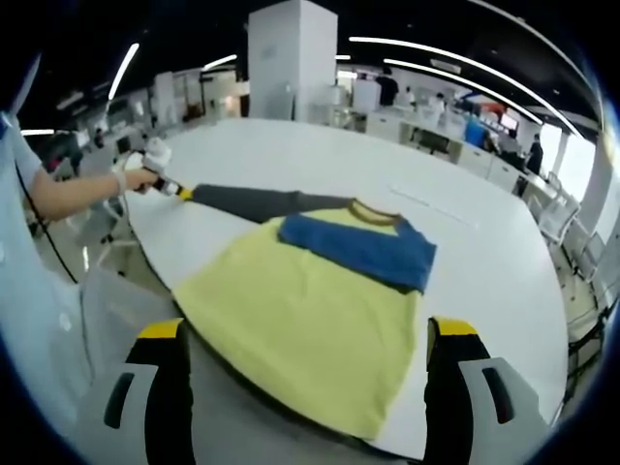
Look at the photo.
Give an estimate of the distance between the dark grey sleeve seen at column 257, row 201 and the yellow garment seen at column 300, row 310. -> roughly 0.309 m
Checking: how far is the blue sleeve seen at column 364, row 248 from my camera right now? -> roughly 0.379 m
What's the distance to the yellow garment seen at column 300, row 310 from the camera position? -> roughly 0.284 m
Let me check the distance from the blue sleeve seen at column 364, row 248 to the white pillar seen at column 291, row 58. -> roughly 2.956 m
Depth to the white pillar seen at column 291, row 58, please. -> roughly 2.063 m
